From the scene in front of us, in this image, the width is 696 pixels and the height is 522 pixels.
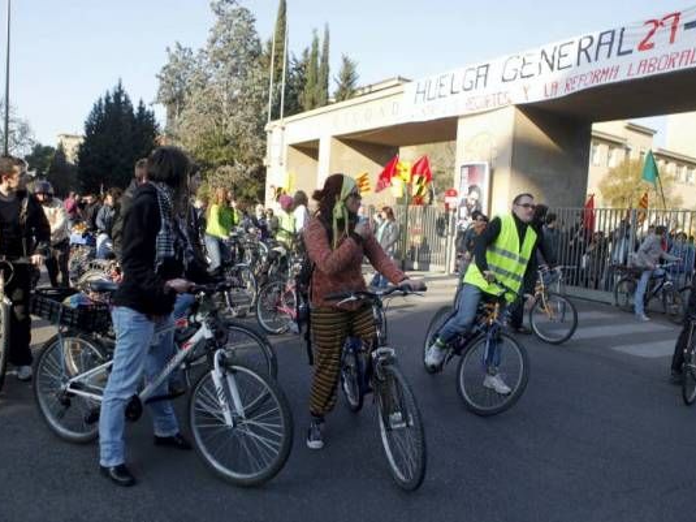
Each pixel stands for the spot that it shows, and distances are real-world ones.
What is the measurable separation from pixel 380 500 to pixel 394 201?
24501mm

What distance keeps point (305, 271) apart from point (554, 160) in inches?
560

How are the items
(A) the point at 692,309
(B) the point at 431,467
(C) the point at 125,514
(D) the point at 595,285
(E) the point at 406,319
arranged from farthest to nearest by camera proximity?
(D) the point at 595,285
(E) the point at 406,319
(A) the point at 692,309
(B) the point at 431,467
(C) the point at 125,514

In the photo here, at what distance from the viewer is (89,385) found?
4057mm

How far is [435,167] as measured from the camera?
1814 inches

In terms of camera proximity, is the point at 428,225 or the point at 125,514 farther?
the point at 428,225

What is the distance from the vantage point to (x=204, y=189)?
39390 millimetres

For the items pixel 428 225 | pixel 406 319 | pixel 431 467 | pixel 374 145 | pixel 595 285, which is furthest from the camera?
pixel 374 145

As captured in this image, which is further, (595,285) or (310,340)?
(595,285)

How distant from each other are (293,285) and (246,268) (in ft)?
6.82

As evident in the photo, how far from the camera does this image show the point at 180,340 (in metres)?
4.02

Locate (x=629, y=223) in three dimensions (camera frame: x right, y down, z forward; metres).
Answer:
(6.15, -0.83, 13.82)

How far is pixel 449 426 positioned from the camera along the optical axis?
502cm

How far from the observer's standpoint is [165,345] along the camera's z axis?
4.00 metres

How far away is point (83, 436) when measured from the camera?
4.11 m

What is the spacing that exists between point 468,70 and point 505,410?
14.3m

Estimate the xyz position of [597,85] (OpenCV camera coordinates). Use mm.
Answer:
(5591, -3933, 14130)

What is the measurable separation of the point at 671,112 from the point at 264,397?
1694 centimetres

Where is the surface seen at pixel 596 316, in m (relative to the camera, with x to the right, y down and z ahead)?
(4.66, 1.05, 11.85)

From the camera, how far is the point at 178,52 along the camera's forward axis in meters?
44.7

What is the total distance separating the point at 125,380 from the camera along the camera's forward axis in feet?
11.8

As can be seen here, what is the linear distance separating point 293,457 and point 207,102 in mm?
38525

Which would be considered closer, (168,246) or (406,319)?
(168,246)
